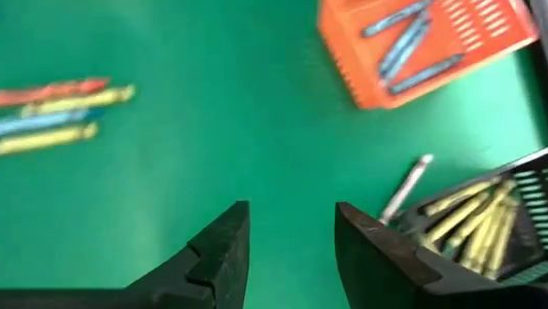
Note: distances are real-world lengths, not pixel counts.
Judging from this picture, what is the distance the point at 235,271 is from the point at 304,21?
27.4cm

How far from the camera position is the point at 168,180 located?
259mm

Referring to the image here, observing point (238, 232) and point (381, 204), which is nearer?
point (238, 232)

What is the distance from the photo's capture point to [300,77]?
0.965 ft

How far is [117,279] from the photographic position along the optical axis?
0.241m

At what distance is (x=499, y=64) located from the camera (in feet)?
1.101

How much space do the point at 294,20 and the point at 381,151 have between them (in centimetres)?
14.0

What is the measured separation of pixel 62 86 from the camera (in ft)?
0.824

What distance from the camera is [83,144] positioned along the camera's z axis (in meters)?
0.252

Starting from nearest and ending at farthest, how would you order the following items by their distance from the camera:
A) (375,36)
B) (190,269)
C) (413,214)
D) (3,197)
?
1. (190,269)
2. (3,197)
3. (413,214)
4. (375,36)

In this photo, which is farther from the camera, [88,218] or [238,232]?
[88,218]

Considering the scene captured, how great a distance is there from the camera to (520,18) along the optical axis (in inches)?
10.93

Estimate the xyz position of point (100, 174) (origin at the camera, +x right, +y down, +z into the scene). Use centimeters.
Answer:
(-13.2, 1.5, 25.1)

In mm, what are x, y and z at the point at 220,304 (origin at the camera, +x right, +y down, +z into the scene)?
(-10, 28, 61)

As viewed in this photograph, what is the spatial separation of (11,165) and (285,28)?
9.55 inches

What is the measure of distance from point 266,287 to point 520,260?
231 mm

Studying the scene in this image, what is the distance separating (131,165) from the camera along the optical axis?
0.839 ft
